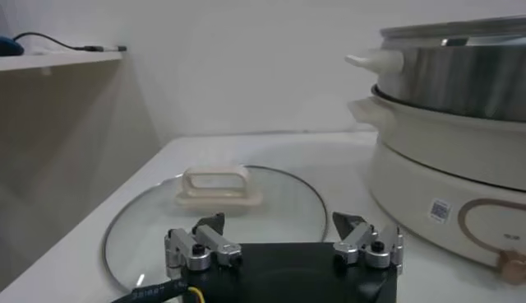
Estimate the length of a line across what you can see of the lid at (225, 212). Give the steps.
True size ≈ 28.5 cm
Edge pixels: (103, 245), (314, 190)
Apparent size = √((314 − 103)² + (245 − 190)²) = 218 px
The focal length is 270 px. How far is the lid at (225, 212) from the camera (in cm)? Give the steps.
Depth = focal length × true size / apparent size = 270 × 28.5 / 218 = 35.3 cm
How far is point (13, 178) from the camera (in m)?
0.774
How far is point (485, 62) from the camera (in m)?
0.205
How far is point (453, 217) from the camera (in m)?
0.255
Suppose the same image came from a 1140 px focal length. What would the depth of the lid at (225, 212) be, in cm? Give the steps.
Depth = focal length × true size / apparent size = 1140 × 28.5 / 218 = 149.0 cm
